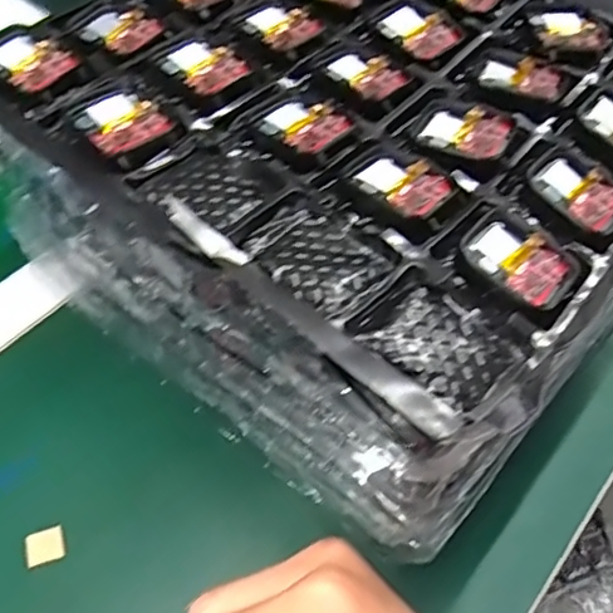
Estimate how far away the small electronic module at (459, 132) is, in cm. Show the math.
Endpoints: (423, 120), (511, 142)
Real span ≈ 4.0 cm
Apparent span = sqrt((511 - 423)^2 + (142 - 120)^2) = 91 px
Focal length ≈ 700 px
Distance from the camera = focal length * real span / apparent span = 700 * 4.0 / 91 = 30.8 cm
